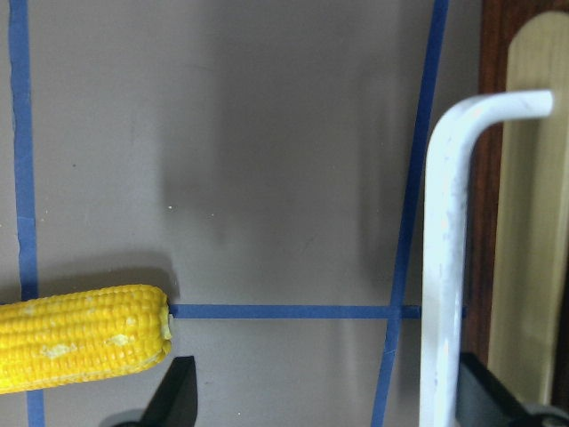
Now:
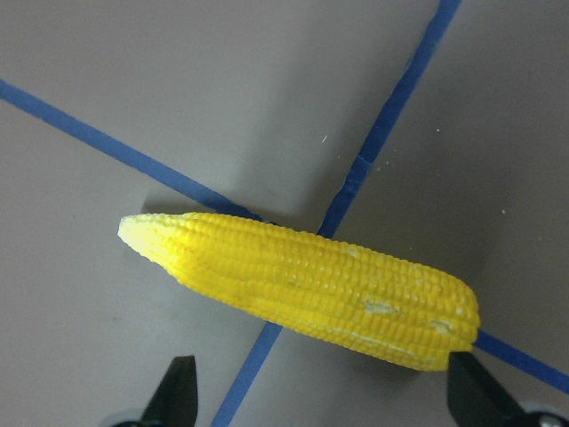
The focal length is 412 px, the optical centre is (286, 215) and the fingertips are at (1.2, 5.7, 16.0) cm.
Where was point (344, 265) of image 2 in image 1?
[18, 329]
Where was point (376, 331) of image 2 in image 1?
[68, 368]
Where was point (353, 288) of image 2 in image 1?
[30, 346]
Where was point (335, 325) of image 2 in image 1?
[34, 378]
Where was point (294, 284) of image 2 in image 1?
out of view
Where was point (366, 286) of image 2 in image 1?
[41, 339]
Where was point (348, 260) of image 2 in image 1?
[22, 322]
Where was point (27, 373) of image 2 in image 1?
out of view
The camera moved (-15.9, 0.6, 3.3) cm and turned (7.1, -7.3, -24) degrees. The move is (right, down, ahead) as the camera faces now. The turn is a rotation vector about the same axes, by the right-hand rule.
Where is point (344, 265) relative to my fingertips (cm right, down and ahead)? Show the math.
Same point in image 1: (18, 329)
Lens distortion: small
Corrected for the turn = (18, 329) rotated by (-7.1, 7.3, 24) degrees = (49, 269)
Parallax in x = 49 - 344 = -295 px
Pixels from centre = 49 - 286 = -237 px
Depth = (focal length * move right - pixels from centre * move ahead) / parallax = (412 * (-15.9) - (-237) * 3.3) / (-295) = (-6550.8 - (-782.1)) / (-295) = -5768.7 / (-295) = 19.6 cm
Right of the camera = (x - centre x) * depth / focal length = (344 - 286) * 19.6 / 412 = 2.8 cm
Down from the camera = (y - centre y) * depth / focal length = (265 - 215) * 19.6 / 412 = 2.4 cm
Offset = (right, down, depth) - fingertips = (2.8, 2.4, 19.6) - (1.2, 5.7, 16.0) = (1.6, -3.3, 3.6) cm
Between the fingers? no
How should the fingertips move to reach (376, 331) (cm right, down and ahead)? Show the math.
Same point in image 1: (68, 368)
Lens distortion: small
Corrected for the turn = (68, 368) rotated by (-7.1, 7.3, 24) degrees = (72, 324)
Parallax in x = 72 - 376 = -304 px
Pixels from centre = 72 - 286 = -214 px
Depth = (focal length * move right - pixels from centre * move ahead) / parallax = (412 * (-15.9) - (-214) * 3.3) / (-304) = (-6550.8 - (-706.2)) / (-304) = -5844.6 / (-304) = 19.2 cm
Right of the camera = (x - centre x) * depth / focal length = (376 - 286) * 19.2 / 412 = 4.2 cm
Down from the camera = (y - centre y) * depth / focal length = (331 - 215) * 19.2 / 412 = 5.4 cm
Offset = (right, down, depth) - fingertips = (4.2, 5.4, 19.2) - (1.2, 5.7, 16.0) = (3.0, -0.3, 3.2) cm
Between the fingers? no
